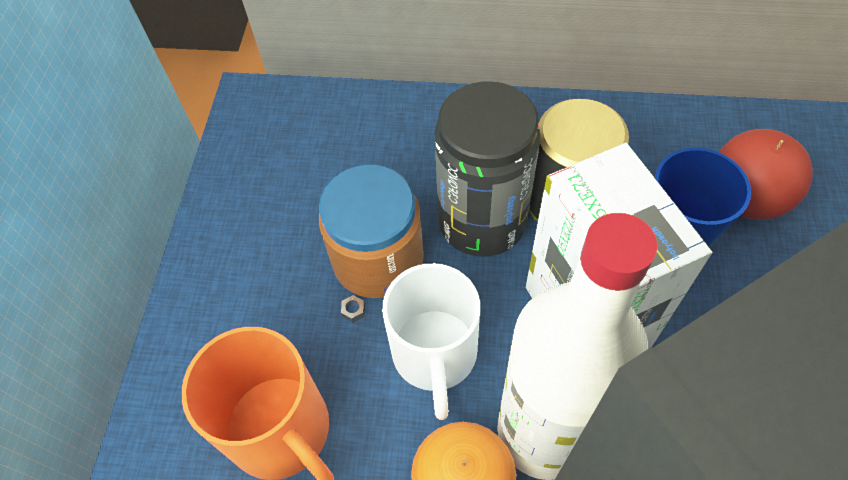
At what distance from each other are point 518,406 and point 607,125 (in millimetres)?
256

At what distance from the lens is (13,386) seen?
57.3cm

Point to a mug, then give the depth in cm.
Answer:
(433, 322), 60.8 cm

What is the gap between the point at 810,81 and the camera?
2.841 feet

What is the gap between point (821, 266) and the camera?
272mm

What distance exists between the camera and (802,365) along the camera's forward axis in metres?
0.253

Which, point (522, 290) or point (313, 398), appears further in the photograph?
point (522, 290)

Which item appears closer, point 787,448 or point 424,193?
point 787,448

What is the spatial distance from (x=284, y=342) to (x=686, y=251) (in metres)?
0.276

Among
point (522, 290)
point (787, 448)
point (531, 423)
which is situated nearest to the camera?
point (787, 448)

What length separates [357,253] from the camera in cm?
55.8

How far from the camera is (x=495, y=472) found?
1.589ft

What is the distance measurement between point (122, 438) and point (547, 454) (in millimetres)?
343

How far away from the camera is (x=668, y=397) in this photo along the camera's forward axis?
249 mm

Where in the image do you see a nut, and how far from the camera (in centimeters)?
[349,303], 61.9 centimeters

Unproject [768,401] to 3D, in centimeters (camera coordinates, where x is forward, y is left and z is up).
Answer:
(24.7, -12.1, -5.7)

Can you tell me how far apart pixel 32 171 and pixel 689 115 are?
0.612 meters

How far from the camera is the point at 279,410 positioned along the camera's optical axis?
574mm

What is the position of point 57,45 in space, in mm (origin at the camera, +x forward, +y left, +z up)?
(600, 313, 166)
